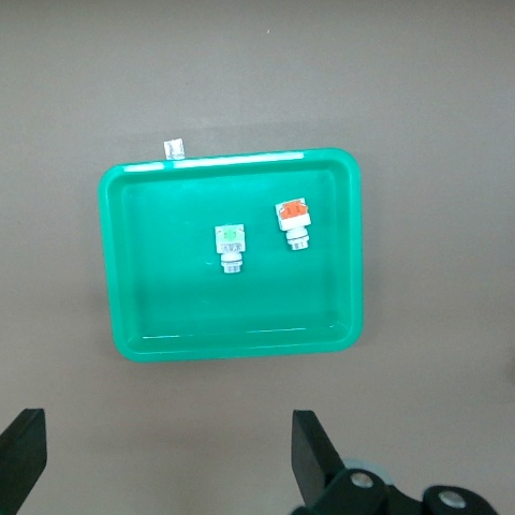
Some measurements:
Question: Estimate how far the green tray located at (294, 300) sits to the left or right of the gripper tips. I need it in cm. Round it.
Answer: right 14

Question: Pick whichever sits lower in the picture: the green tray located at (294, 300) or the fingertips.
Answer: the fingertips

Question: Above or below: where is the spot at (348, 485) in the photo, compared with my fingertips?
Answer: below

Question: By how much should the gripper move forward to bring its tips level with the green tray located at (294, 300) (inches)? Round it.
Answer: 16

